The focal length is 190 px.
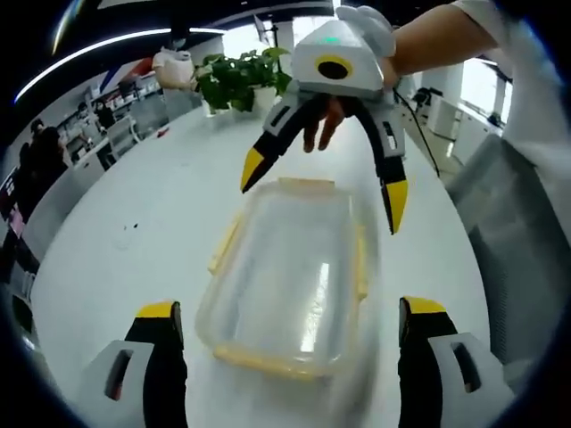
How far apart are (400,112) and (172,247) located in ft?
14.956

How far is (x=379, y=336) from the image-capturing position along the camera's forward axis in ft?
0.472

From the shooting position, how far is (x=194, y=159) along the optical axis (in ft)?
1.412

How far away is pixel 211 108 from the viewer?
0.702m

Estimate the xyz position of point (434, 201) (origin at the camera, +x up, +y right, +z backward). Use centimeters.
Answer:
(2.2, 26.0, -27.0)

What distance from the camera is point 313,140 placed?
8.65 inches

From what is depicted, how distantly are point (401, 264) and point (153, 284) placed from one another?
0.325 meters

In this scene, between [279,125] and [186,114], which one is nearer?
[279,125]

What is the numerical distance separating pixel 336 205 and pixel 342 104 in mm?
146

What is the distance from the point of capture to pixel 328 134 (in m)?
0.231

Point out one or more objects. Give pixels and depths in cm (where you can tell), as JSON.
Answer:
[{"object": "clear container", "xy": [290, 276]}, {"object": "white table", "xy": [134, 224], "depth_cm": 27.8}]

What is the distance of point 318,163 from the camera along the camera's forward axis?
36.3 centimetres

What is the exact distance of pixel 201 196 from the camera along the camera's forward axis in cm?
31.5

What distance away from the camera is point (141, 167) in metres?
0.465

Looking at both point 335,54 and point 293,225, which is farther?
point 293,225

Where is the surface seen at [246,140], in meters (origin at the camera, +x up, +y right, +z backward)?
(0.199, -0.118, -0.475)

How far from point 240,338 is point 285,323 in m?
0.049

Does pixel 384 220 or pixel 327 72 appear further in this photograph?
pixel 384 220
